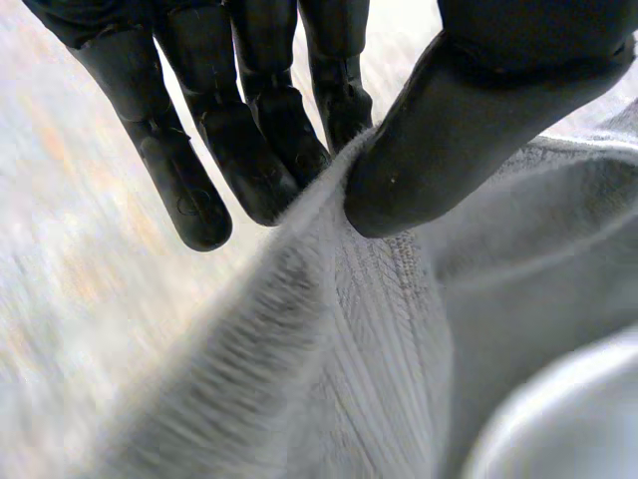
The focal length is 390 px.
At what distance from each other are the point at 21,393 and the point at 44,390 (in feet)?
0.074

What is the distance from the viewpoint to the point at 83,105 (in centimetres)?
50.9

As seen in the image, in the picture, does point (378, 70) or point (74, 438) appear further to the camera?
point (378, 70)

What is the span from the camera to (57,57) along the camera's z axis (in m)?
0.514

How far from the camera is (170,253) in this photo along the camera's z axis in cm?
50.0

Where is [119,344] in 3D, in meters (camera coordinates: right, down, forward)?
(-0.242, 0.123, 0.468)

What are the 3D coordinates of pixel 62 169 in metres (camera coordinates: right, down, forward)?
(-0.325, -0.093, 0.489)

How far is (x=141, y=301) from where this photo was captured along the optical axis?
482mm

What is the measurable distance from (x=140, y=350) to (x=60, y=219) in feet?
0.623

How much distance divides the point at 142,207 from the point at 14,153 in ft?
0.540

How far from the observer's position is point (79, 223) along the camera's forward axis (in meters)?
0.482

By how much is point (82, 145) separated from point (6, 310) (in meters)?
0.218

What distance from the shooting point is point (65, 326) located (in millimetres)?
459

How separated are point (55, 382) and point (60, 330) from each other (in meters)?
0.058

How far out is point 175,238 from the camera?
50.6 centimetres

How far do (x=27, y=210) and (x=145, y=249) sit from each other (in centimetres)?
14.5

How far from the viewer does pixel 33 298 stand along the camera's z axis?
45.7cm

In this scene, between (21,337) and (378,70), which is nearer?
(21,337)

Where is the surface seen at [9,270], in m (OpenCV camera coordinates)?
(-0.366, 0.033, 0.457)

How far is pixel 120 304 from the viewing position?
47.6cm
